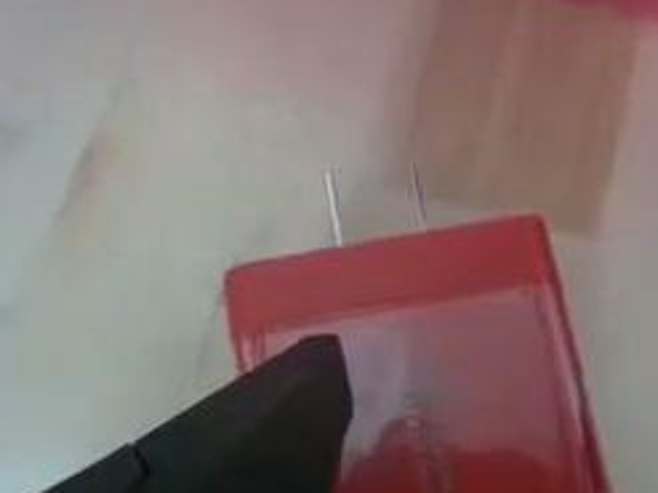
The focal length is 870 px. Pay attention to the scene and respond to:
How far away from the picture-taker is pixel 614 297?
12.8 cm

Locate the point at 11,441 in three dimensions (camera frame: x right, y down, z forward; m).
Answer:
(-0.044, 0.027, 0.132)

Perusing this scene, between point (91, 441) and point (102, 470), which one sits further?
point (91, 441)

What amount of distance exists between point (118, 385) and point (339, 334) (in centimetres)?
4.1

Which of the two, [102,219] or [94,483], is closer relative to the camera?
[94,483]

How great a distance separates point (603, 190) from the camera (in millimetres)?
133

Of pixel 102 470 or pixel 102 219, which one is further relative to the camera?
pixel 102 219

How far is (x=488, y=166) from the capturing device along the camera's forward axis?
136 mm

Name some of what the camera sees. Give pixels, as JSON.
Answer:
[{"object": "red block", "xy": [430, 414]}]

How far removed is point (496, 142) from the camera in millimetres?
137

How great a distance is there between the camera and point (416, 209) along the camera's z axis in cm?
13.5

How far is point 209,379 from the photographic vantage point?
13.1cm

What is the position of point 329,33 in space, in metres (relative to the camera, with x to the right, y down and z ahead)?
(0.000, -0.036, 0.146)

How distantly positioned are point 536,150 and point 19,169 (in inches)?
3.20

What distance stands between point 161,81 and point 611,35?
0.07 m

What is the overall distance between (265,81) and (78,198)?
0.112ft

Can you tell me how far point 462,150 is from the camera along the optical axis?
0.451 feet

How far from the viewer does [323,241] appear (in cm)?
13.5
